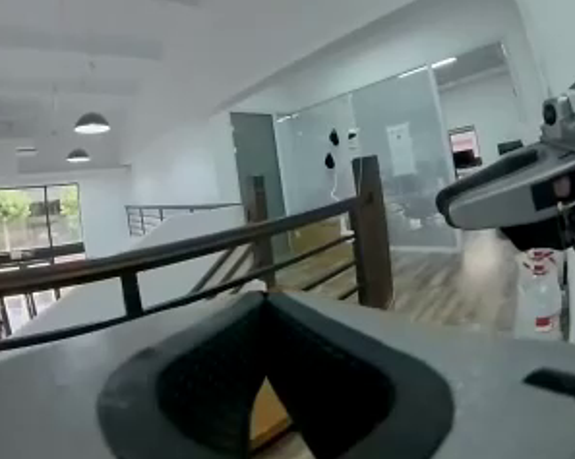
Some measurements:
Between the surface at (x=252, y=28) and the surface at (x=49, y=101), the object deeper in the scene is the surface at (x=49, y=101).
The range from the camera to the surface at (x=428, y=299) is 273 cm.
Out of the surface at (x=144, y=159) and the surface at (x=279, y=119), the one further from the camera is the surface at (x=144, y=159).
